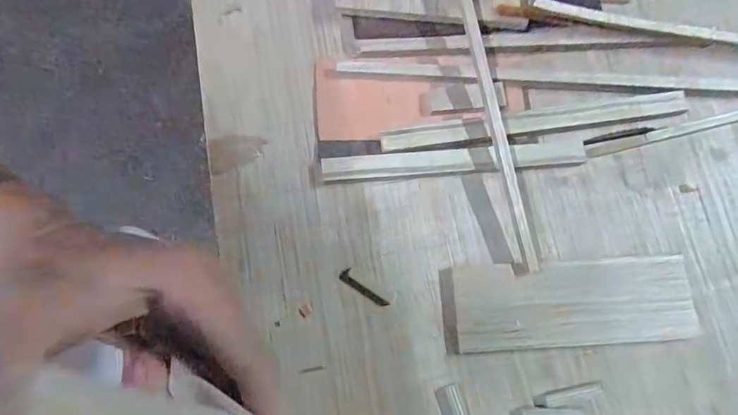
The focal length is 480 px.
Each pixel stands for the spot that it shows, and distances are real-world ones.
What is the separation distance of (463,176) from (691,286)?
0.308 m

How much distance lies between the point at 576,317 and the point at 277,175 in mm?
405

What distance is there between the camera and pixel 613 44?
656mm

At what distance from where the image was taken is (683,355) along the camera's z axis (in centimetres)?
56.3

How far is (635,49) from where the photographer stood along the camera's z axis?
65.3cm

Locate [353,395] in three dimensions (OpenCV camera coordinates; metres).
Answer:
(-0.017, 0.215, 0.547)

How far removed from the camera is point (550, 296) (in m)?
0.572

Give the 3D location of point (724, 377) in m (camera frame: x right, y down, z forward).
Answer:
(0.410, 0.197, 0.553)

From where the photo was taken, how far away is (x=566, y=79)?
642mm

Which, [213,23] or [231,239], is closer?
[231,239]

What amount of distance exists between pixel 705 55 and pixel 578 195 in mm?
273

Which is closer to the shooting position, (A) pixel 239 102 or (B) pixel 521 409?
(B) pixel 521 409

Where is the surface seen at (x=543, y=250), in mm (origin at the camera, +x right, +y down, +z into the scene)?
(220, 55, 604)

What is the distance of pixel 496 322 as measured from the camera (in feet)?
1.865

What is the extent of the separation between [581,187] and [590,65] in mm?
168

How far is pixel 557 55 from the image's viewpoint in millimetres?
650

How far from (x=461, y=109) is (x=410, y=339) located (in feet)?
0.982

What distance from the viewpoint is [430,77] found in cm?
64.1

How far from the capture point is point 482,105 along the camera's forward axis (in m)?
0.624

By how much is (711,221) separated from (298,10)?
62.5 centimetres
